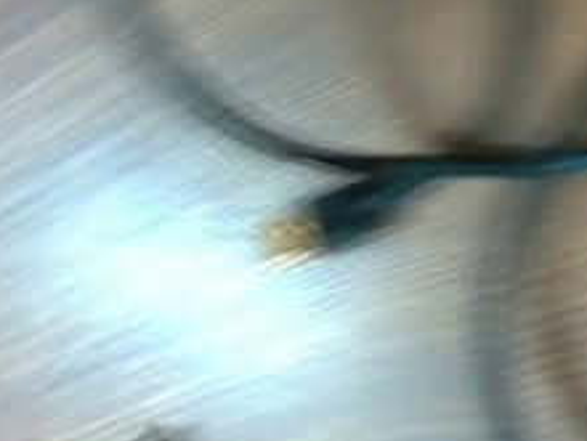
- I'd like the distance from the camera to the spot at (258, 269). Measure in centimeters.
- ~23.7 centimeters
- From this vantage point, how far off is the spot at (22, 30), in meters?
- ~0.268 meters
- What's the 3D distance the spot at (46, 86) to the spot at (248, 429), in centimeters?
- ~11.5 centimeters
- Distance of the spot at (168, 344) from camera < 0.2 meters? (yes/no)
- no
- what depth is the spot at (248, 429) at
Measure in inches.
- ~9.7 inches
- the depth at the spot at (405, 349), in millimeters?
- ~218 millimeters
